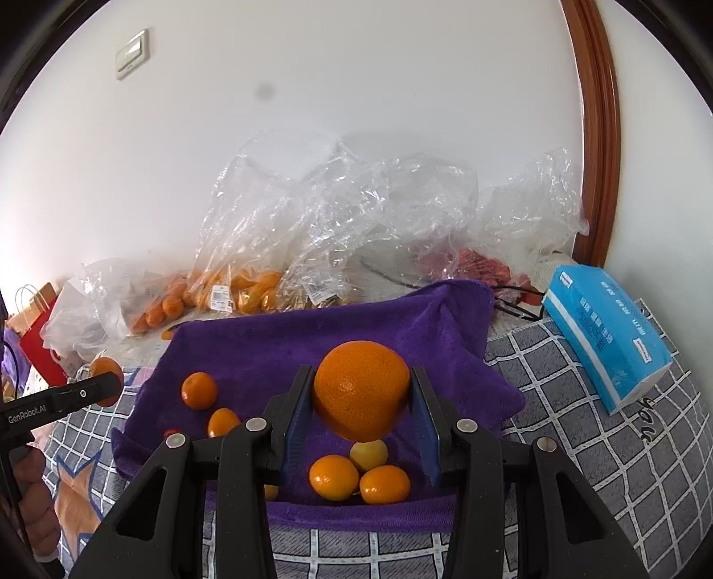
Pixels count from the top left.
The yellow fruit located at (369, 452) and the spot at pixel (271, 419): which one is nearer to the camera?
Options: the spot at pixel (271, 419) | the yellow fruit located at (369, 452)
the spot at pixel (271, 419)
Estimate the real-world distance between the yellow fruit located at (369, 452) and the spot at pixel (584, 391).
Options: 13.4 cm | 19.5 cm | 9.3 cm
19.5 cm
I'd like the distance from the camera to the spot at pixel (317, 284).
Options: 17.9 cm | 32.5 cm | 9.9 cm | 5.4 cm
32.5 cm
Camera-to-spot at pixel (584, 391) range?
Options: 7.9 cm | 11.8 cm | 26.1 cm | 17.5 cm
17.5 cm
